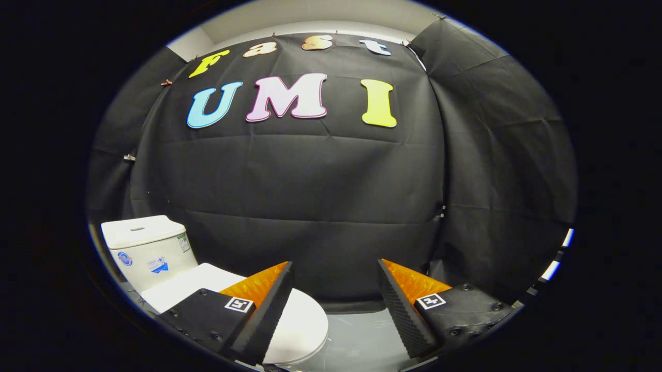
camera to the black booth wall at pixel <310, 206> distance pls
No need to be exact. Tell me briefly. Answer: Roughly 66 centimeters.
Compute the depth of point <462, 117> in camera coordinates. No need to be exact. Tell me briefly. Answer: Roughly 55 centimeters from the viewpoint.
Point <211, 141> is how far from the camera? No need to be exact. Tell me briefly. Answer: Around 60 centimeters.
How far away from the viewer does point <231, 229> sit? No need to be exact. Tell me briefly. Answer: Point <231, 229> sits about 61 centimeters away.
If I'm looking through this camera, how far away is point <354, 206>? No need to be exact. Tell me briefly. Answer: About 67 centimeters.
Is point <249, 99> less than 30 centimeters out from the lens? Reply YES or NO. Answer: NO
